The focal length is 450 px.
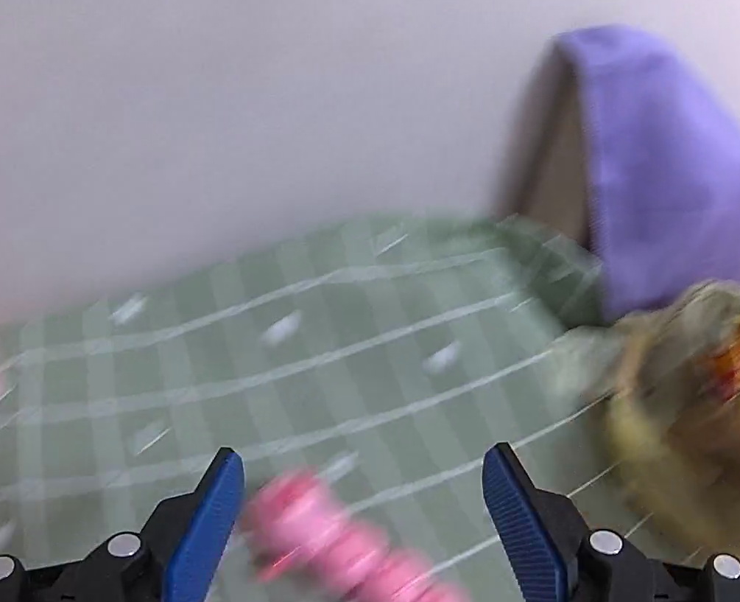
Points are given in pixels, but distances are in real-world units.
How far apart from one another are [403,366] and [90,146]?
0.241 metres

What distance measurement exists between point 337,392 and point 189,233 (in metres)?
0.146

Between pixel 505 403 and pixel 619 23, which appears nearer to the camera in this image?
pixel 505 403

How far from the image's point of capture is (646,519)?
0.825 ft

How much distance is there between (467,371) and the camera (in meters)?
0.297

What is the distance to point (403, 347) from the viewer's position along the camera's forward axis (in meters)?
0.296

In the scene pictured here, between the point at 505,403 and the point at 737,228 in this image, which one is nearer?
the point at 505,403

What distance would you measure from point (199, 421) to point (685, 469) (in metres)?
0.313

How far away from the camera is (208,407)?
0.248 meters

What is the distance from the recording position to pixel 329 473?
0.234 meters

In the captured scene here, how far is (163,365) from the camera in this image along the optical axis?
259mm

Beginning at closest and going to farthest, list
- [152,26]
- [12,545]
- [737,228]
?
[12,545] < [152,26] < [737,228]

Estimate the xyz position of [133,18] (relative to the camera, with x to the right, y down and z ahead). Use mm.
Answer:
(-126, -158, 188)

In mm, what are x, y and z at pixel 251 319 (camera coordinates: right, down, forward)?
(-76, 11, 286)

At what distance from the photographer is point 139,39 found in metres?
0.197

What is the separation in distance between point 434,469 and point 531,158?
304 mm

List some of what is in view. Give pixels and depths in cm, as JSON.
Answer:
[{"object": "bed", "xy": [292, 332], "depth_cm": 28.8}]

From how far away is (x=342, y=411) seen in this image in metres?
0.270
